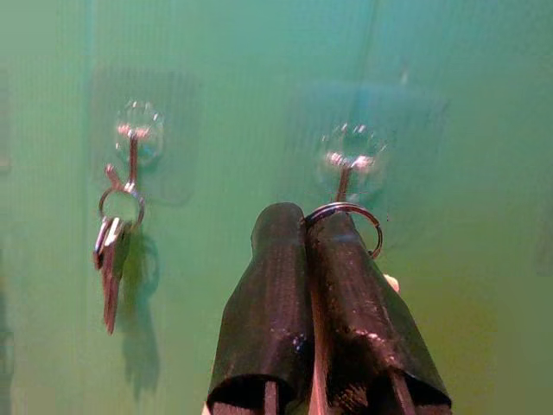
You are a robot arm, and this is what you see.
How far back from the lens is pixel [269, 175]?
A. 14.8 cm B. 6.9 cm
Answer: A
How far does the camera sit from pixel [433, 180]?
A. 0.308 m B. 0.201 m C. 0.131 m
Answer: C
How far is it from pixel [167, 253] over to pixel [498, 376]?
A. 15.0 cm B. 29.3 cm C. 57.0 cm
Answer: A
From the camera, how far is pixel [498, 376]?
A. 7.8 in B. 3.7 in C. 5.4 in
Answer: C
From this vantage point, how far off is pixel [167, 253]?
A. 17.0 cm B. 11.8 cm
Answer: A
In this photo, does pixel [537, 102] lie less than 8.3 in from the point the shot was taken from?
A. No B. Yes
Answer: B
